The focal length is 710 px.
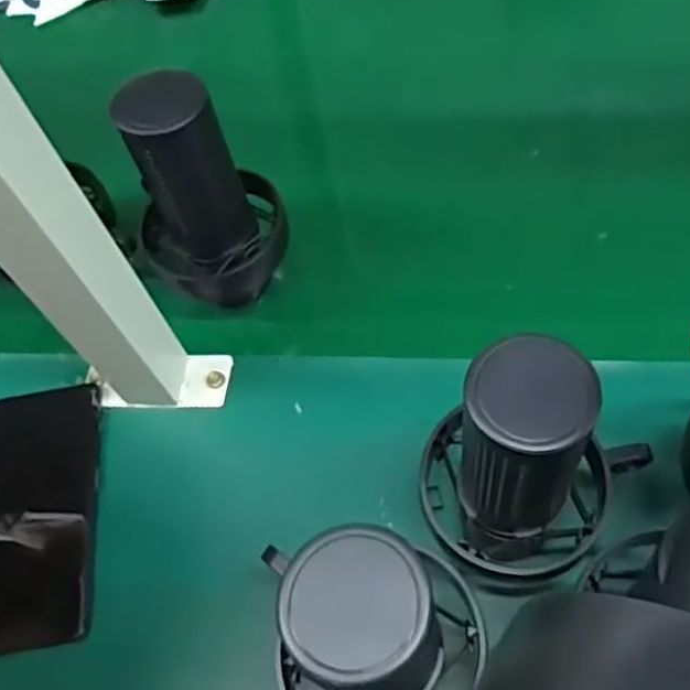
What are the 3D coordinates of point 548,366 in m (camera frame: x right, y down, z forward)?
(0.085, 0.009, 0.290)

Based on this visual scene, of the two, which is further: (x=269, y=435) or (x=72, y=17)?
(x=72, y=17)

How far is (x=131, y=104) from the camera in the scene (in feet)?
1.322

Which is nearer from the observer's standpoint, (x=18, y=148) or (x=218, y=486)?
(x=18, y=148)

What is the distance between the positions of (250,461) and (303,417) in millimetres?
44

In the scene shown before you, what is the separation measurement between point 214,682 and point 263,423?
6.12 inches

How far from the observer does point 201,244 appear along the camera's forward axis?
482mm

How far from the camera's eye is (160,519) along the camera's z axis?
45.8 cm

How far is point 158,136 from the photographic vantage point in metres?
0.401

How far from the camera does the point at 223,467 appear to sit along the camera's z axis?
471 millimetres

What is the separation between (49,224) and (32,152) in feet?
0.113

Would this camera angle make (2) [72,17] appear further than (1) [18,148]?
Yes

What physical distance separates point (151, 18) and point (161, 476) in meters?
0.487

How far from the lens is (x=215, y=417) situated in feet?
1.602

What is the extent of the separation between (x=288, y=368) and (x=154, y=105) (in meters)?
0.190

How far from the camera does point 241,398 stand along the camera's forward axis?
1.617 ft

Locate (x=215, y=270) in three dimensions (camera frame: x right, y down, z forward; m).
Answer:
(-0.088, -0.051, 0.498)

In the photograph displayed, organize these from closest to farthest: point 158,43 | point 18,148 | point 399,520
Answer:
point 18,148 < point 399,520 < point 158,43

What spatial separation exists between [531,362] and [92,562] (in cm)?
30.3

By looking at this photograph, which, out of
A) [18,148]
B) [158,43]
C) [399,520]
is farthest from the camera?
[158,43]

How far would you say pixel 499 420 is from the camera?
281 millimetres

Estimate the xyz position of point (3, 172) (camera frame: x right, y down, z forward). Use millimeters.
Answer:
(-142, -73, 311)

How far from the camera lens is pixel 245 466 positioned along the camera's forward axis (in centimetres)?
47.0
